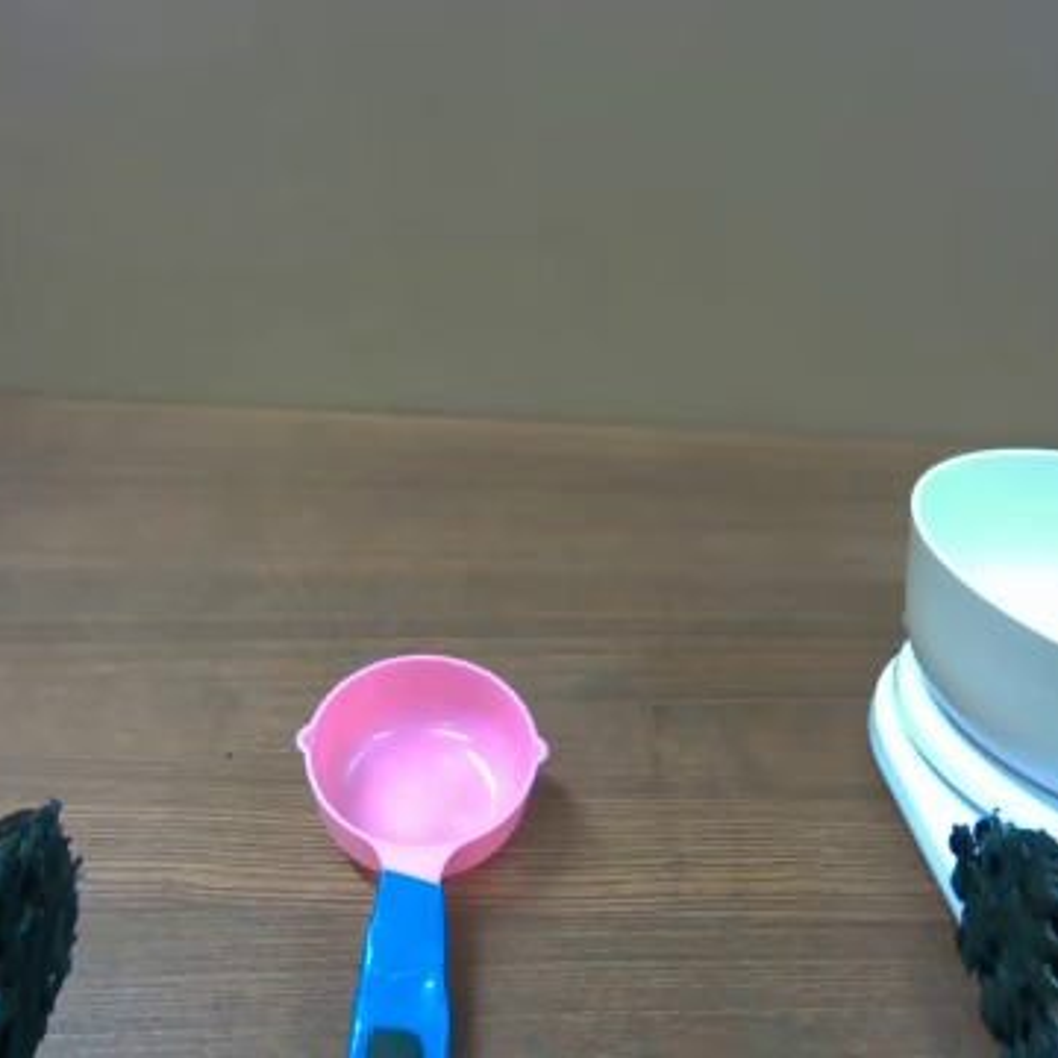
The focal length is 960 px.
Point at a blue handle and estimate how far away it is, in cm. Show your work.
Position in the image: (404, 953)
Endpoints: (365, 965), (445, 965)
Apparent span = 445 - 365 = 80 px
Real span ≈ 2.1 cm
Depth = focal length * real span / apparent span = 960 * 2.1 / 80 = 25.2 cm
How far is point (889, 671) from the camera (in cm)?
37.3
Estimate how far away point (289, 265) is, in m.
0.570
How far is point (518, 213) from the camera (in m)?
0.563
